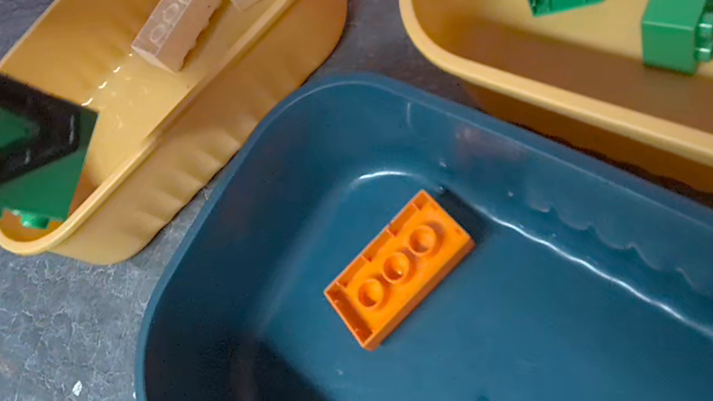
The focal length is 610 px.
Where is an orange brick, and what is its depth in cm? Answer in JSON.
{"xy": [423, 241], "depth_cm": 27.1}
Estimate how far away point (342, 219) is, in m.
0.303
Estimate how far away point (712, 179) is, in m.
0.209
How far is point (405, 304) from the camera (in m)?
0.258
